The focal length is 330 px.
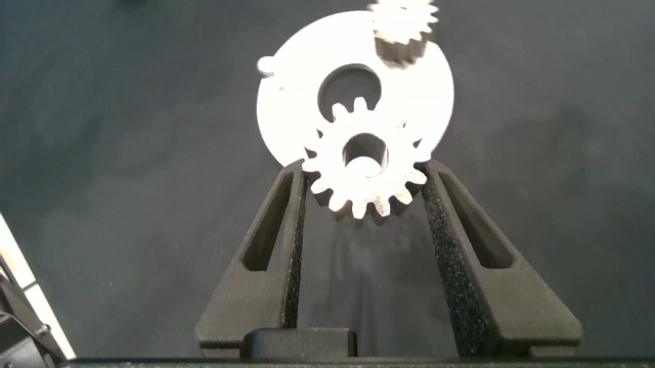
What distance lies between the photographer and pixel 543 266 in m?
0.19

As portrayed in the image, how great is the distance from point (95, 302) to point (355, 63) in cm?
26.9

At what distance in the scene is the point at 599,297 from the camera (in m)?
0.18

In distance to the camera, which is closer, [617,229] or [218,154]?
[617,229]

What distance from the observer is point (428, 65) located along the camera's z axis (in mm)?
234

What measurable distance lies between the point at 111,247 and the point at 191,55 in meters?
0.17

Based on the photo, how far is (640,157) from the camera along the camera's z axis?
19.7cm

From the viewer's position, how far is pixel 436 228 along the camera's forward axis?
101mm

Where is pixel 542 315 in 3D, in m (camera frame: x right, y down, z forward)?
(0.042, 0.026, 0.065)

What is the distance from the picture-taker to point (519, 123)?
216 mm

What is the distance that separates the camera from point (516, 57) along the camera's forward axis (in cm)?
22.7

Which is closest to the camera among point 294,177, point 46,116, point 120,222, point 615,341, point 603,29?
point 294,177

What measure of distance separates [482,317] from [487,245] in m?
0.02

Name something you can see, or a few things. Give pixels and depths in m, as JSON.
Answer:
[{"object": "plate", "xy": [298, 92], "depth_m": 0.250}]

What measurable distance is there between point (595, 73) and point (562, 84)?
0.02 m

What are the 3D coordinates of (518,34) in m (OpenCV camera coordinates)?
(0.130, -0.105, 0.231)

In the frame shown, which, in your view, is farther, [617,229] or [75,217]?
[75,217]

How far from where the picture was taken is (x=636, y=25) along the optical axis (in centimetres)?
21.6
